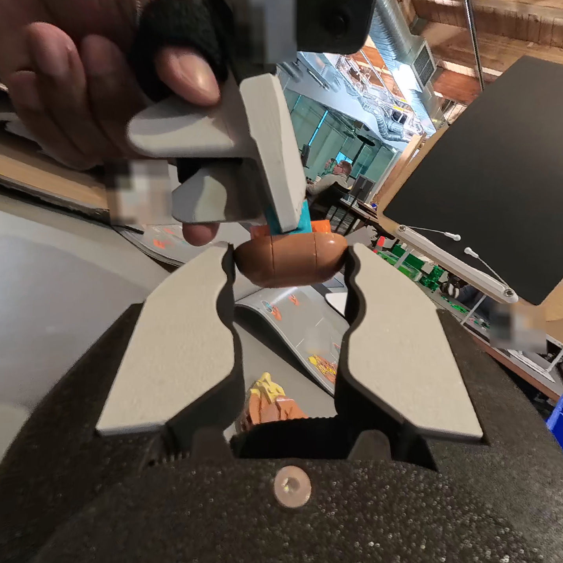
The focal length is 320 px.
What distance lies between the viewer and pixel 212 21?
11.4 cm

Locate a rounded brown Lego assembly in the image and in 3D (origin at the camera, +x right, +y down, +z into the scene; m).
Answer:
(288, 265), at (0.003, -0.006, 0.118)

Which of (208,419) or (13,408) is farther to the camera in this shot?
(13,408)

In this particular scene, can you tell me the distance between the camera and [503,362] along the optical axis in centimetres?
141.2

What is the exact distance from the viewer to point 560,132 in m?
0.50

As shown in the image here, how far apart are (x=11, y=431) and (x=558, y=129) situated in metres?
0.76

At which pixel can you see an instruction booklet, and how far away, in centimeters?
[283, 317], 35.5 centimeters

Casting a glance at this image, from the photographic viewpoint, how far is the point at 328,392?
0.32 metres

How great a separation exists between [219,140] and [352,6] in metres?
0.13

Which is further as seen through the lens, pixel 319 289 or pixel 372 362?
pixel 319 289

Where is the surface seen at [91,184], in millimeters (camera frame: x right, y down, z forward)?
(-272, -142, 459)

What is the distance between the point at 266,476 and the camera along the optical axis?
0.05m

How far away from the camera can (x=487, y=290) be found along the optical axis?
485 mm

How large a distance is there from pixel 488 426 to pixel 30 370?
23.1 cm

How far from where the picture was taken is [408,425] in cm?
6.4

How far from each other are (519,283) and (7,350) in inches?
23.34

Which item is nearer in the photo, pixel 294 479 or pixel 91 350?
pixel 294 479

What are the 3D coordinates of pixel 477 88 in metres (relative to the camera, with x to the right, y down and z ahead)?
(2.908, -2.866, 4.429)

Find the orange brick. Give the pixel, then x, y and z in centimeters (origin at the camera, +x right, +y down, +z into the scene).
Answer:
(320, 227), at (1.6, -2.2, 12.5)

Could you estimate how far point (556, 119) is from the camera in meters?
0.51
